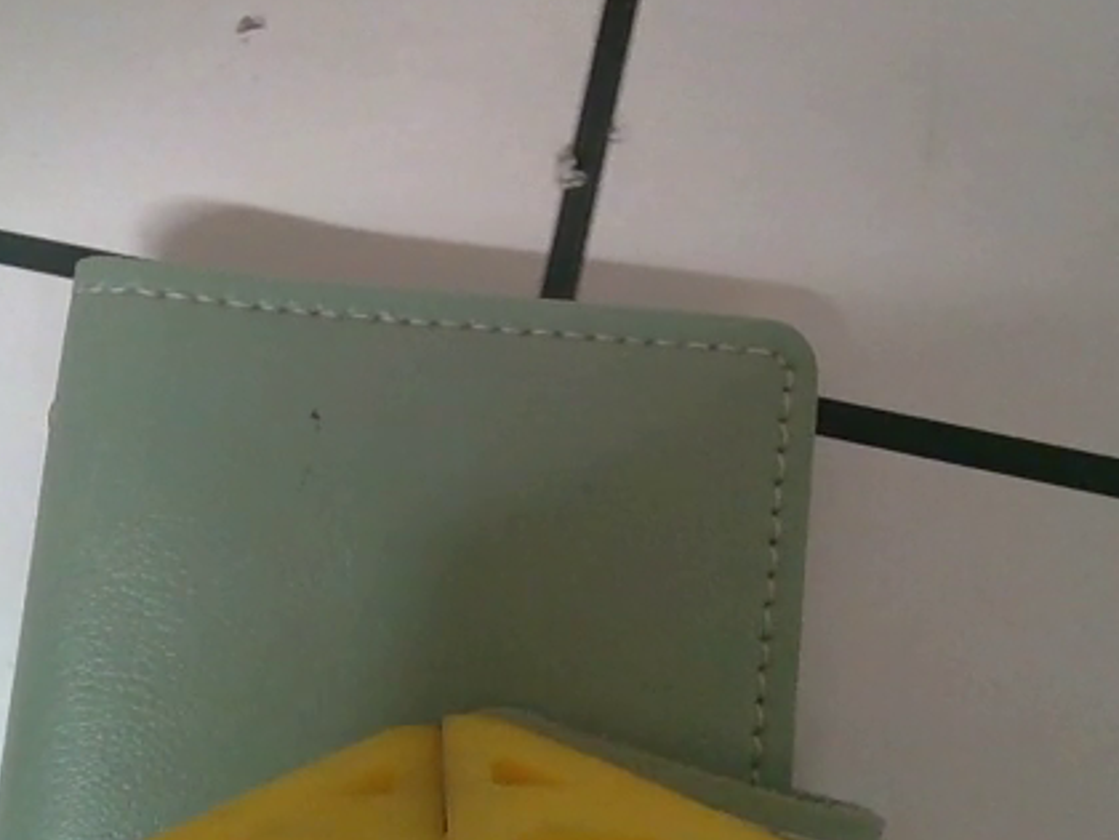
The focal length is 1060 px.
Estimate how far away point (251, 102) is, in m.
0.121
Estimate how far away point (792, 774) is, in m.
0.097
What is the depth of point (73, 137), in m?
0.124
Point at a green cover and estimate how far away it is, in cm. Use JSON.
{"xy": [342, 516], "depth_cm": 10.2}
